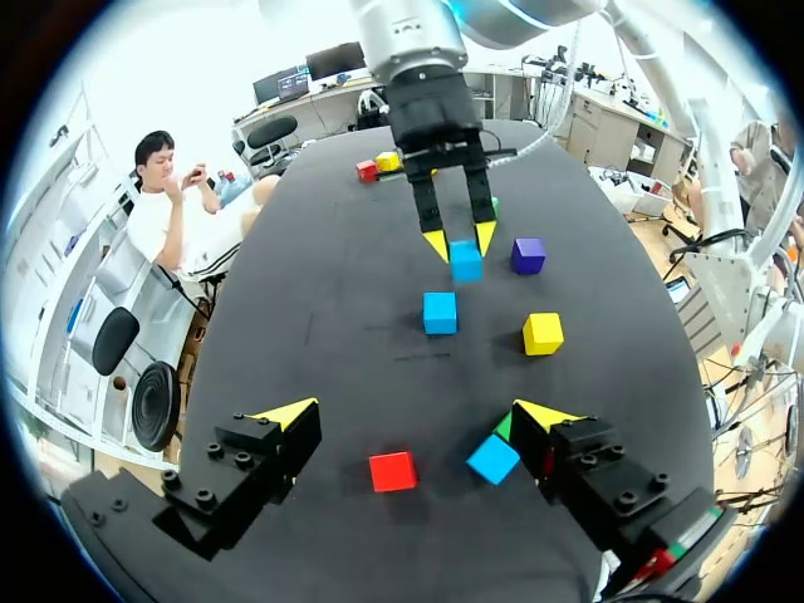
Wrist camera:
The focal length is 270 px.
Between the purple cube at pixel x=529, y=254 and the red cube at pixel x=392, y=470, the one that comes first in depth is the red cube.
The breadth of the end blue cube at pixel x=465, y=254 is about 3.1 cm.
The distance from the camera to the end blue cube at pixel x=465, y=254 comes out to 25.8 cm.
